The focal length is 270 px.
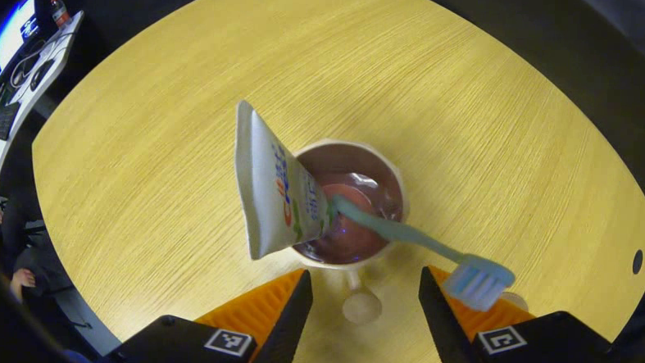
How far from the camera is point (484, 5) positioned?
23.2 cm

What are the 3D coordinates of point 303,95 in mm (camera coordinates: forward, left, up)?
(252, 21, 98)

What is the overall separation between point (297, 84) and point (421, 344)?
1.024ft

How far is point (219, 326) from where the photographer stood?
0.092 metres

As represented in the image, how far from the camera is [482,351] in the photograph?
0.058 m

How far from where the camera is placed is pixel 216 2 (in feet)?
1.043

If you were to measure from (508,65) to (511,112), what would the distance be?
0.097 m

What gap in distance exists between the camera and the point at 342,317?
19.5 centimetres

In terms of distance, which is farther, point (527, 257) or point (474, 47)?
point (474, 47)

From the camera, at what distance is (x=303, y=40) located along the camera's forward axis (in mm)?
275

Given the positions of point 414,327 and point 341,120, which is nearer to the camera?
point 414,327

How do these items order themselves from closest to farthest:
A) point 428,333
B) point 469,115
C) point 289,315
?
point 289,315 < point 428,333 < point 469,115

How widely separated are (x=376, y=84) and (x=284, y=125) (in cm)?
10.7

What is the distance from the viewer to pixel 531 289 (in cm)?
17.9

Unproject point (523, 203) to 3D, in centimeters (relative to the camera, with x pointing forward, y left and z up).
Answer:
(20.5, -19.8, -2.9)

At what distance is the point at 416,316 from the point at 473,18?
1.448 feet

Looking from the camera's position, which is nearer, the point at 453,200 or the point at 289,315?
the point at 289,315

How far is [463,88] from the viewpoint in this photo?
0.245 metres

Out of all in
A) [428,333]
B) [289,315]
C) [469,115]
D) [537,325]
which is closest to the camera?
[537,325]

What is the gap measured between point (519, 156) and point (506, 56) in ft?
0.595

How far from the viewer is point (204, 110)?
0.255 m

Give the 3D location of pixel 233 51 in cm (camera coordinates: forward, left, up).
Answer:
(27.7, 11.9, 18.0)

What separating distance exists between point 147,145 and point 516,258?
1.351 ft
